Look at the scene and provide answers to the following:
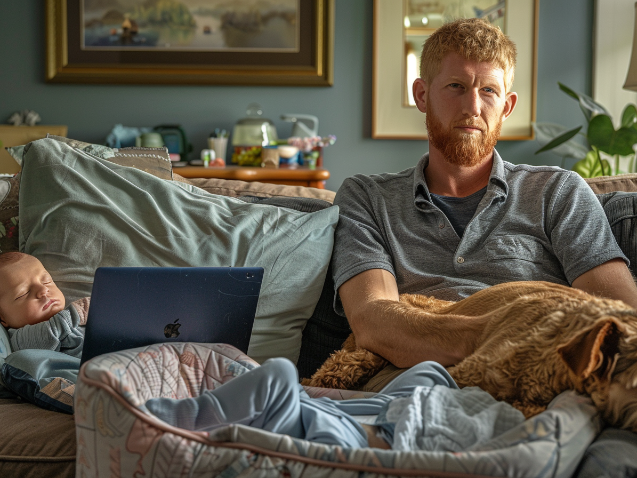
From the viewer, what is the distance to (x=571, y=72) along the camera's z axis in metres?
3.34

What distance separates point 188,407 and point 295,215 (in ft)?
2.65

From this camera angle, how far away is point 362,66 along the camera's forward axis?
336 cm

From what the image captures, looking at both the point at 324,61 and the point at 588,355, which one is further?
the point at 324,61

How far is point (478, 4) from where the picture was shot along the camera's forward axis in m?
3.27

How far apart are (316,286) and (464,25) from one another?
29.4 inches

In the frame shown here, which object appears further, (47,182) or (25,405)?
(47,182)

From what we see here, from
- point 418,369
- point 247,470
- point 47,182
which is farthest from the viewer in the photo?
point 47,182

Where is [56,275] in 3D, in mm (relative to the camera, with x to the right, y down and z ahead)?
(-601, 83, 1424)

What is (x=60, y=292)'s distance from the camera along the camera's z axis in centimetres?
141

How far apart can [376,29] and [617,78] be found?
1341 millimetres

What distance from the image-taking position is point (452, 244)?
1446 mm

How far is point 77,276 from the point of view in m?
1.42

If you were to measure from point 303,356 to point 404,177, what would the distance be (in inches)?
21.4

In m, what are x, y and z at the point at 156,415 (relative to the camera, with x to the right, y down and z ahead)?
(-0.21, 0.23, 0.81)

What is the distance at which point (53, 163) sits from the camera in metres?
1.51

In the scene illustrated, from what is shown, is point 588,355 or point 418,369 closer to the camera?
point 588,355

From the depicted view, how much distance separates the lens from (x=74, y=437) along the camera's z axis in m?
1.05

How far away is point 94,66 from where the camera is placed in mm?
3342

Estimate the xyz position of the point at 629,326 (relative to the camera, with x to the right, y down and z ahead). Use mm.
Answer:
(418, 117, 820)

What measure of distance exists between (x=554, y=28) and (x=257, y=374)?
10.3 ft

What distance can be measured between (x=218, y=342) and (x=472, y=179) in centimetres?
86

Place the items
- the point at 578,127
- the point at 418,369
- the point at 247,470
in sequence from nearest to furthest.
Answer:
the point at 247,470
the point at 418,369
the point at 578,127
